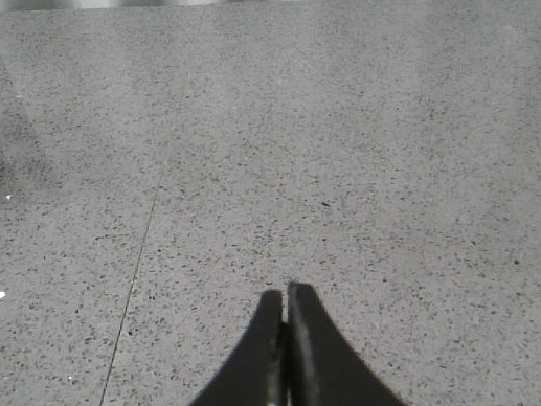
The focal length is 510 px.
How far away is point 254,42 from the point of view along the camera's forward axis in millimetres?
550

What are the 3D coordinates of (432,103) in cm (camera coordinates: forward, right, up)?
(45.3, 14.4, 8.9)

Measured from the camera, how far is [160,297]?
31.4 centimetres

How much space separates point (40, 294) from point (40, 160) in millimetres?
138

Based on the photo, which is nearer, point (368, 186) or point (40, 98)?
point (368, 186)

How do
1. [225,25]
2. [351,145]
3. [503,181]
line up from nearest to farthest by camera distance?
[503,181] → [351,145] → [225,25]

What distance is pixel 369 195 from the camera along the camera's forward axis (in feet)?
1.22

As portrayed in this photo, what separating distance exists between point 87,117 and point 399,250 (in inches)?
11.60

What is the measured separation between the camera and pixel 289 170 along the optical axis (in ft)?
1.30

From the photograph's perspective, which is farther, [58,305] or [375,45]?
[375,45]

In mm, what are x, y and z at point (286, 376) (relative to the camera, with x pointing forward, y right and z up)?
(89, 3, -29)

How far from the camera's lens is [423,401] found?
0.861 ft

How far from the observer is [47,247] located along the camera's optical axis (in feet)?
1.14

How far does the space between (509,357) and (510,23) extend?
0.42 meters

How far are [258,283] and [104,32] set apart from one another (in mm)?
399

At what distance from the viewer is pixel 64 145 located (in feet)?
1.41

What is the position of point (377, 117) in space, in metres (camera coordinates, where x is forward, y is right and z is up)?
(0.441, 0.092, 0.074)

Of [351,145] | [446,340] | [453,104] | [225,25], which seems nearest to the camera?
[446,340]

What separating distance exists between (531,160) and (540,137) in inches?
1.31

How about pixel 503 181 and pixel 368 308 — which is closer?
pixel 368 308

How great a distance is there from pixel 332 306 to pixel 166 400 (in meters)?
0.10

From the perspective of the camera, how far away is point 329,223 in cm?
35.3

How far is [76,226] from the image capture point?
361 mm
